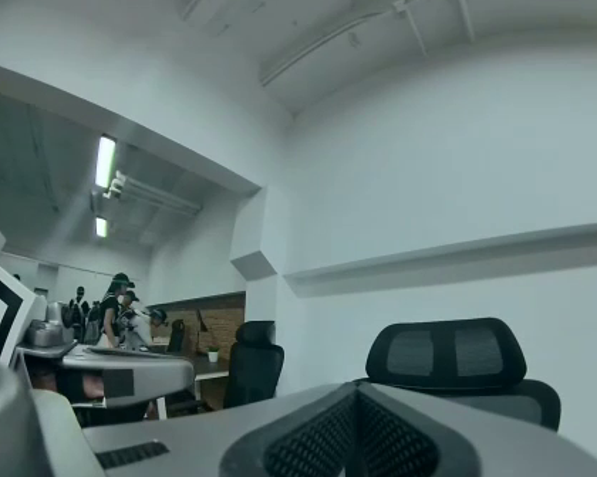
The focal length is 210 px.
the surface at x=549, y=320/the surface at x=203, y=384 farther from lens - The surface at x=203, y=384.
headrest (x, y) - x=447, y=354
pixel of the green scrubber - Not in view.
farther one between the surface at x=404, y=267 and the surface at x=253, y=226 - The surface at x=253, y=226.
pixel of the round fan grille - Not in this picture.
